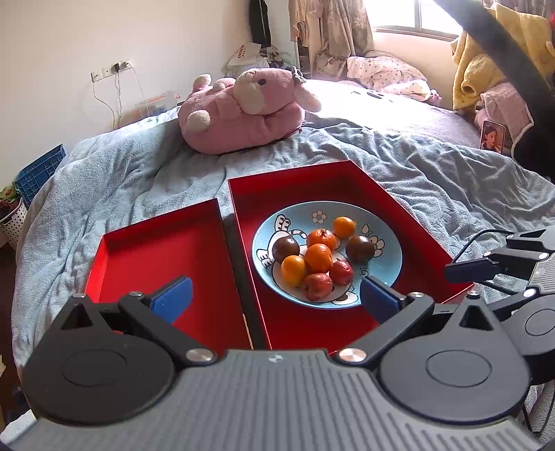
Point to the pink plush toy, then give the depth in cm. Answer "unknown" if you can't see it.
(x=242, y=111), 65.5 cm
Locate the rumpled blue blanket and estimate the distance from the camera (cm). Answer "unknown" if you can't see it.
(x=433, y=180), 49.5 cm
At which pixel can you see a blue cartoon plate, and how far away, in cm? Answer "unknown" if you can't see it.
(x=384, y=243), 35.2 cm
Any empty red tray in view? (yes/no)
yes
